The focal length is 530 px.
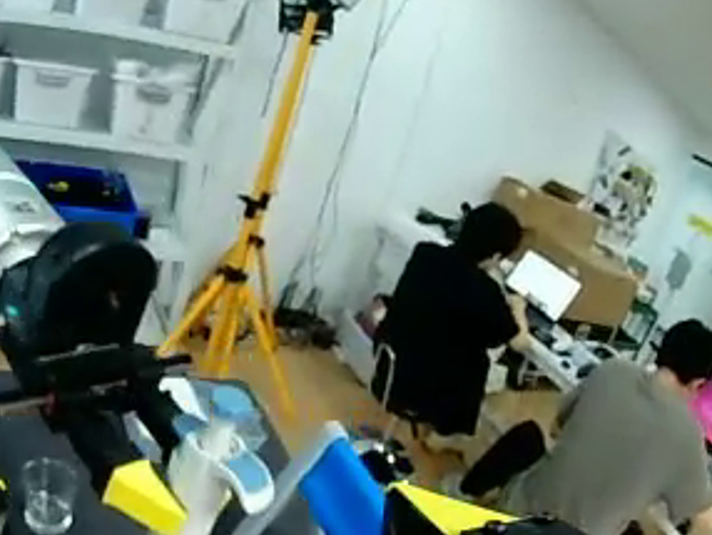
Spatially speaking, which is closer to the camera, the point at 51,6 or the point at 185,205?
the point at 51,6

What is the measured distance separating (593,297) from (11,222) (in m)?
3.44

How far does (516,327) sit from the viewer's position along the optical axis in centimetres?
183.0

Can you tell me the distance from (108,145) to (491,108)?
94.54 inches

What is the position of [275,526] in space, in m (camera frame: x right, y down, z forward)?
(-0.098, 0.365, 0.677)

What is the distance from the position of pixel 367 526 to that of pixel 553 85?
144.80 inches

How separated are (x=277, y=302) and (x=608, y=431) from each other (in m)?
2.08

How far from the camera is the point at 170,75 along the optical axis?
162.4 cm

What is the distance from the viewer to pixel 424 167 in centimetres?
313.0

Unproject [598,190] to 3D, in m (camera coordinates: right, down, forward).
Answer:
(2.132, -0.666, 4.165)

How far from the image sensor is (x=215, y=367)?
7.277 feet

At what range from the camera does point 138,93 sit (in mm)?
1672

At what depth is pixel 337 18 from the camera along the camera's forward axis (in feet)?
8.14

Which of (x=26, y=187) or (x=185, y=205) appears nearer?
(x=26, y=187)

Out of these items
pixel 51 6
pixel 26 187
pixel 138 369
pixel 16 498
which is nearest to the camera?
pixel 138 369

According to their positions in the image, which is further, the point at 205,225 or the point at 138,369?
the point at 205,225

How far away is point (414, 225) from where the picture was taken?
2619 mm

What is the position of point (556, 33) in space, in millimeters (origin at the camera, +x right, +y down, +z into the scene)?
(1511, -1606, 3270)

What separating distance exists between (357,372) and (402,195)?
3.513ft

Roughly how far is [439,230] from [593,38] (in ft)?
7.50

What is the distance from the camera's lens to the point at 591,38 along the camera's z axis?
3469 mm

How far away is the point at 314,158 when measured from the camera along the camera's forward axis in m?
2.73

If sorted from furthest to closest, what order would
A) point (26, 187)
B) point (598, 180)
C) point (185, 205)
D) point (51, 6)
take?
point (598, 180), point (185, 205), point (51, 6), point (26, 187)
